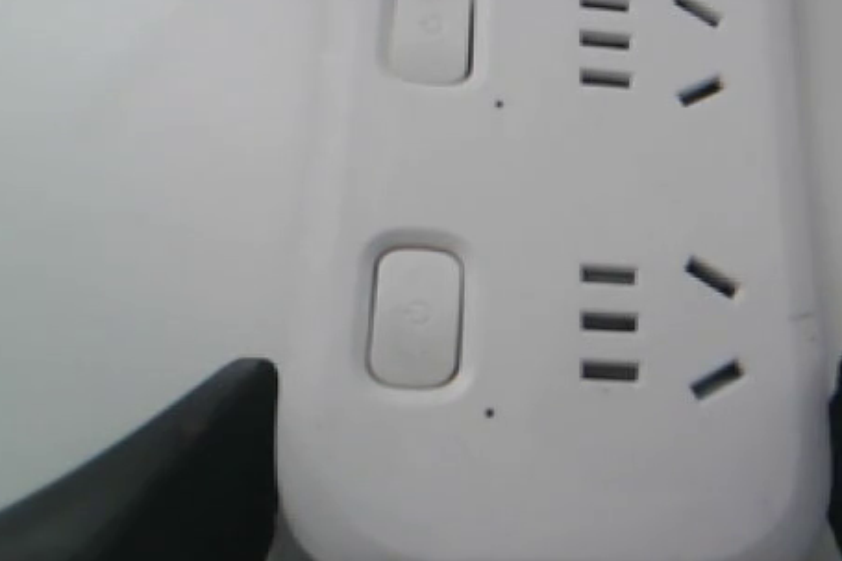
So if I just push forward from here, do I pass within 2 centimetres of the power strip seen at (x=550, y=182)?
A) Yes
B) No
B)
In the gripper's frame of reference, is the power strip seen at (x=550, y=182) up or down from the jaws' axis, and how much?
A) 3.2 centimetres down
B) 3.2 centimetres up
B)
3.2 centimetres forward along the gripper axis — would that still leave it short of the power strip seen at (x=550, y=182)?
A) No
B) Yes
A)
